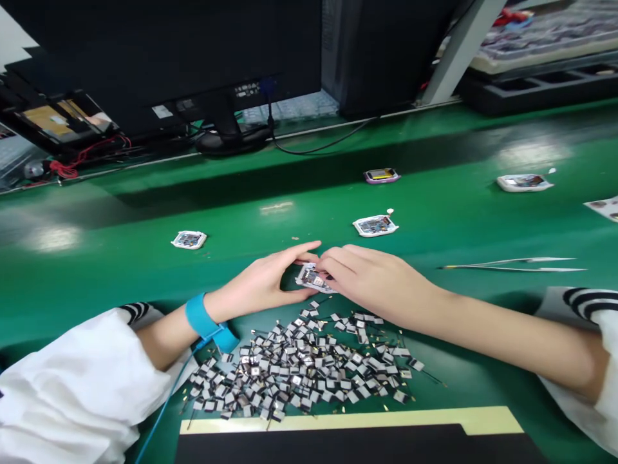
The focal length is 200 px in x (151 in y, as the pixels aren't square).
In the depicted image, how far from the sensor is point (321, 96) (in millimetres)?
521

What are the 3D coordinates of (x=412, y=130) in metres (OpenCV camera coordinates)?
(0.260, -0.349, 0.584)

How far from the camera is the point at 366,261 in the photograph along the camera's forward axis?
0.18m

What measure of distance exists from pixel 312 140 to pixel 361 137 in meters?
0.11

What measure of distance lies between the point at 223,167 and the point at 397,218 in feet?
1.45

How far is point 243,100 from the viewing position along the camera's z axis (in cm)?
42.2

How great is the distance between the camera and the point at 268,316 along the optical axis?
214 millimetres

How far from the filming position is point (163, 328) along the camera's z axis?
6.41 inches

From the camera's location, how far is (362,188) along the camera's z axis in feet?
1.16

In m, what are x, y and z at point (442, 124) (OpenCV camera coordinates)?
(0.308, -0.334, 0.544)

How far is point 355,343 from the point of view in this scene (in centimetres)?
19.9

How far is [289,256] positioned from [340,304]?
0.09 metres

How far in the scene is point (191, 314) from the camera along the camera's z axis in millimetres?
171

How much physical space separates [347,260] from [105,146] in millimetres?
705

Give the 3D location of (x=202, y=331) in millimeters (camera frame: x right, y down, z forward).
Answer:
(-101, 126, 172)

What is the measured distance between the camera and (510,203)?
12.81 inches

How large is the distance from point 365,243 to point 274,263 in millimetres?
137
